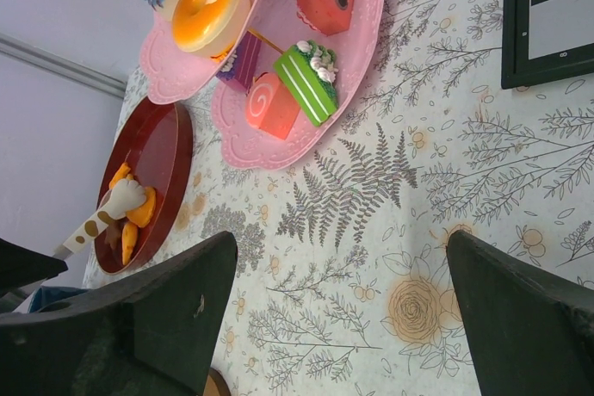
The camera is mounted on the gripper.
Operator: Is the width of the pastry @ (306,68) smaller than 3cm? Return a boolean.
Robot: false
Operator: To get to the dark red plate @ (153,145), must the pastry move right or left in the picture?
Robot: left
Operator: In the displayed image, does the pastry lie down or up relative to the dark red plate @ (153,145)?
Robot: up
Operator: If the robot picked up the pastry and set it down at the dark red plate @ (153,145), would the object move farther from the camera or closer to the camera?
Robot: farther
